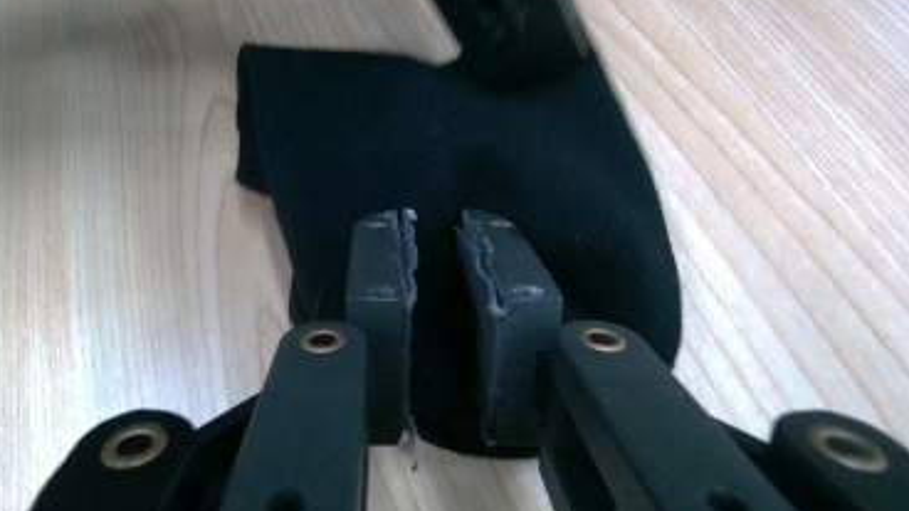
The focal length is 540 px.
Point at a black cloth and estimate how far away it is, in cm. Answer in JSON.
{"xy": [374, 134], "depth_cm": 10.5}
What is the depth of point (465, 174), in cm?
9.8
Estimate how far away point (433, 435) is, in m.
0.097
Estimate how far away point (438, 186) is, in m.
0.098
